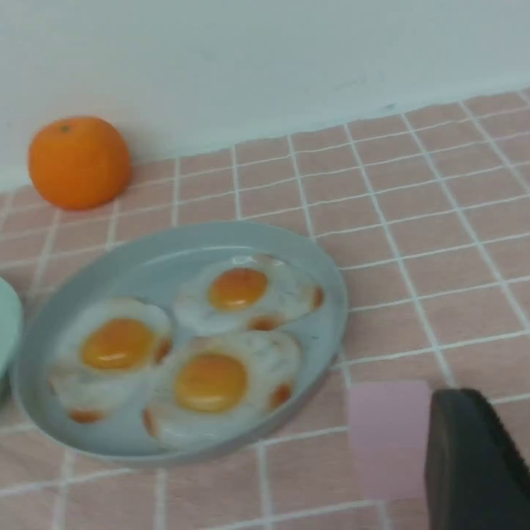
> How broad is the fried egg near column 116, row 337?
Roughly 7.8 cm.
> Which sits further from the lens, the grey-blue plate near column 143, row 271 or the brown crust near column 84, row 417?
That would be the grey-blue plate.
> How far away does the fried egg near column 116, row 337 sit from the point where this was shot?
Its depth is about 37.9 cm.
